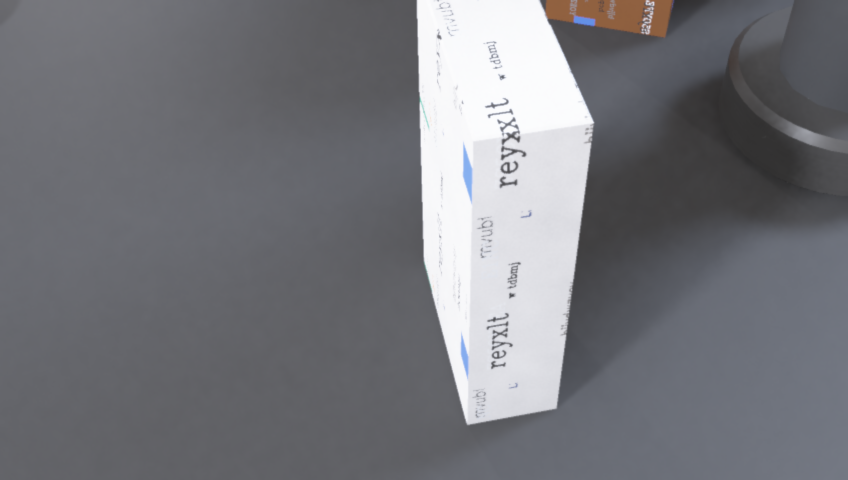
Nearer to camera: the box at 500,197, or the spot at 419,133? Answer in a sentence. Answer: That's the box at 500,197.
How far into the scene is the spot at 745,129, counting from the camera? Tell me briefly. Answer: Depth: 53.7 centimeters.
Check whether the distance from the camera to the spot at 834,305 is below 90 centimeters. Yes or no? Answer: yes
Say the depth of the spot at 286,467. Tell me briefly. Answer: About 44.1 centimeters.
